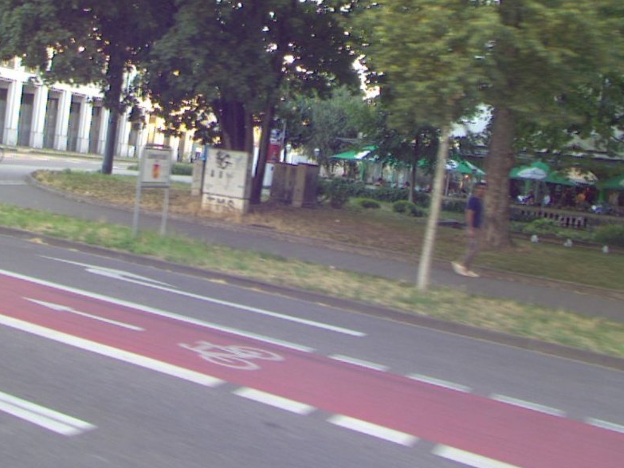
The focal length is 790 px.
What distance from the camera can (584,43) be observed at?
1110cm

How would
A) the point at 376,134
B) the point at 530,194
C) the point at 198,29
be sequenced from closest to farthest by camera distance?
the point at 198,29 < the point at 376,134 < the point at 530,194

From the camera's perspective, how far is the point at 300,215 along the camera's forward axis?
66.1ft

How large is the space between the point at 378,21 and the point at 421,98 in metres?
1.12

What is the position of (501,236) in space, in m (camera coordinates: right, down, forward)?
(4.12, 0.01, 18.72)

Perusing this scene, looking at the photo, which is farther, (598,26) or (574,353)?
(598,26)

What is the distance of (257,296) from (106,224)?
6.27 m

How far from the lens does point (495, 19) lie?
31.3 feet

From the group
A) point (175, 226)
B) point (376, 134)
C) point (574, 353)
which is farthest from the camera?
point (376, 134)

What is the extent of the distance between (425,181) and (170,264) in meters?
37.9

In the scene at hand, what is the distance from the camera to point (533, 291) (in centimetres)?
1473

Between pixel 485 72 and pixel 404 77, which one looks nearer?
pixel 485 72

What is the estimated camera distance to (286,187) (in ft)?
84.6

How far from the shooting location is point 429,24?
998 centimetres

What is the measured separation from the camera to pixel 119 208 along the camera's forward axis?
19.2 metres

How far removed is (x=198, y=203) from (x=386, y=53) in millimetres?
9431

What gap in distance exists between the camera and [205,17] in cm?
1550

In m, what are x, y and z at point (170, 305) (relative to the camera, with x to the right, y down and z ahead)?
(-1.60, 0.78, 8.81)

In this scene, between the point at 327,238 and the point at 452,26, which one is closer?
the point at 452,26

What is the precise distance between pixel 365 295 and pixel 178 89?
9596mm

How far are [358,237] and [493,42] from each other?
26.2ft

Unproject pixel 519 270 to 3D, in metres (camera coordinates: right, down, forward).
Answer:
(3.89, 0.64, 16.28)

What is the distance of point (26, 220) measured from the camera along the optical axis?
1415cm
